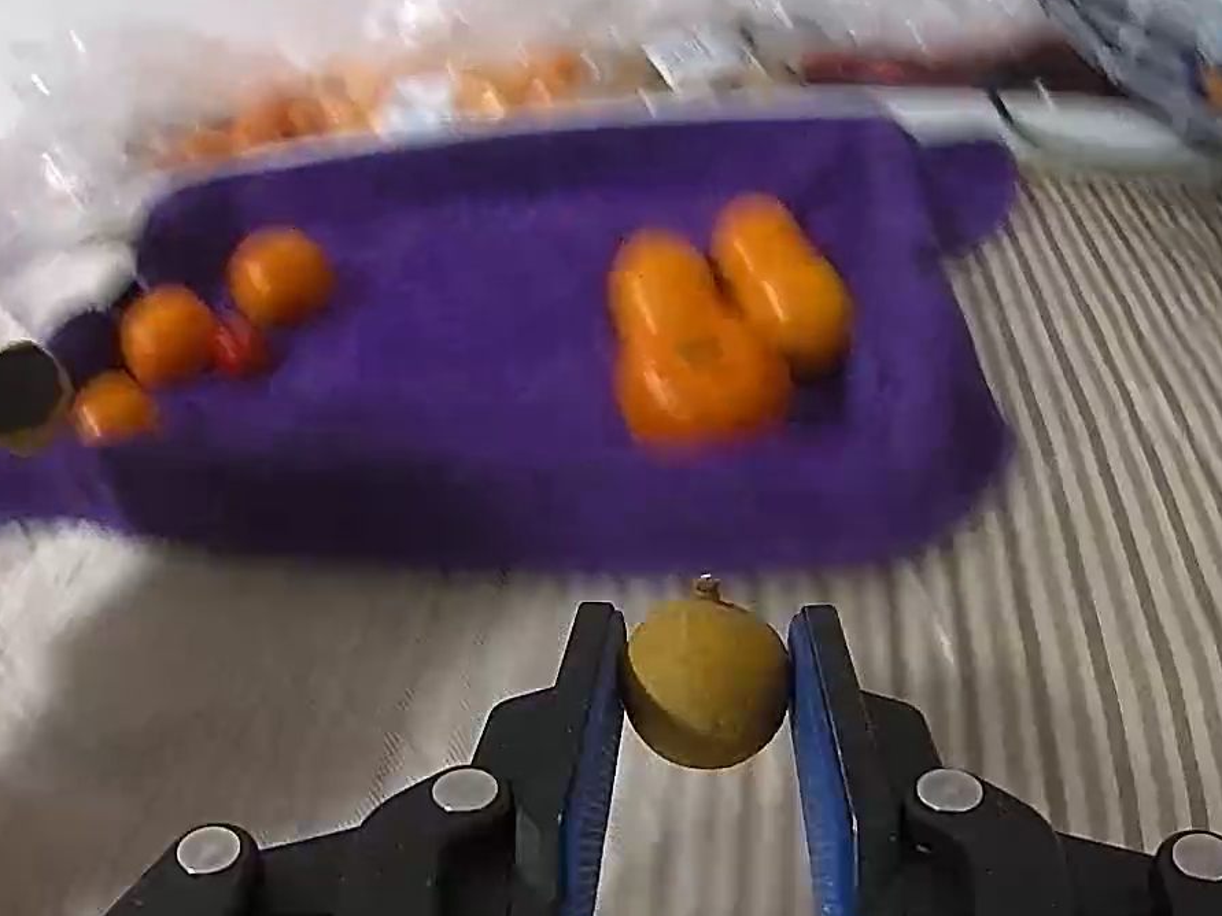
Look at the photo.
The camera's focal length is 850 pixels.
1. If a reach ended at the red cherry tomato at pixel <236, 344> instead of the small yellow-brown round fruit at pixel <708, 667>, which way must the arm go to fix it, left or right?
right
2. If you stood behind the camera looking the way it points, which hand would be on the side of the purple towel at pixel <883, 450>: right or left?
right
3. If rows were numbered upward starting from the bottom edge, which of the small yellow-brown round fruit at pixel <708, 667> or the red cherry tomato at pixel <236, 344> would be in a lower-numbered row?
the small yellow-brown round fruit
4. If the image were rotated 180 degrees in its own plane, which side of the red cherry tomato at pixel <236, 344> would the small yellow-brown round fruit at pixel <708, 667> be on, left or right?
left
5. After turning the picture upside down, would the small yellow-brown round fruit at pixel <708, 667> end up nearer the bottom edge than the red cherry tomato at pixel <236, 344>?
no
6. With view-space z negative in front of the camera, would the small yellow-brown round fruit at pixel <708, 667> or the red cherry tomato at pixel <236, 344> have a z of greater magnitude? Answer the red cherry tomato at pixel <236, 344> or the small yellow-brown round fruit at pixel <708, 667>.
the red cherry tomato
